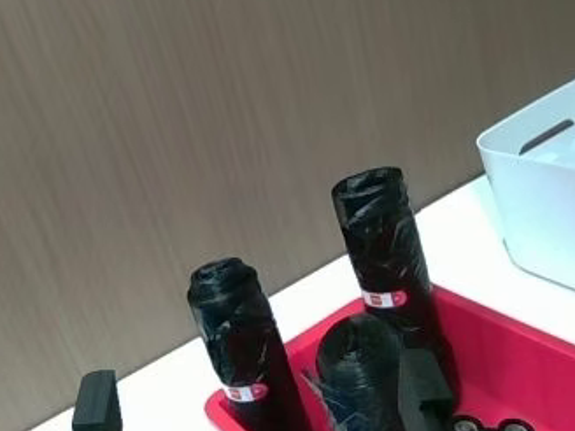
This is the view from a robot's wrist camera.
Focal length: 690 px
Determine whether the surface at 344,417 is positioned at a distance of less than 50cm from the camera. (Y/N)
Y
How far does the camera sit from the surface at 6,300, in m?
0.532
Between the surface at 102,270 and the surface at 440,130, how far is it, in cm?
37.3
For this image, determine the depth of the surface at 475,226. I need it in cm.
68.3
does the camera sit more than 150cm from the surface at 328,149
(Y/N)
N
